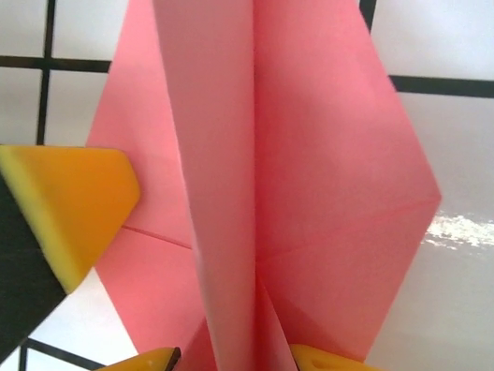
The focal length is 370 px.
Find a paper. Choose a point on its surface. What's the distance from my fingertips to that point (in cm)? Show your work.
Where the fingertips would meet: at (230, 365), depth ≈ 9.3 cm
Paper: at (271, 97), depth ≈ 9.1 cm
Forward = object depth - fingertip depth = 9.1 - 9.3 = -0.2 cm
Right of the fingertips ≈ 1.0 cm
Down from the fingertips ≈ -6.7 cm
Straight-line distance = √(forward² + right² + down²) = √((-0.2)² + 1.0² + (-6.7)²) = 6.8 cm
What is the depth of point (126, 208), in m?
0.104
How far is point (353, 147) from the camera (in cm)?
8.8
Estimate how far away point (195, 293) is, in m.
0.106
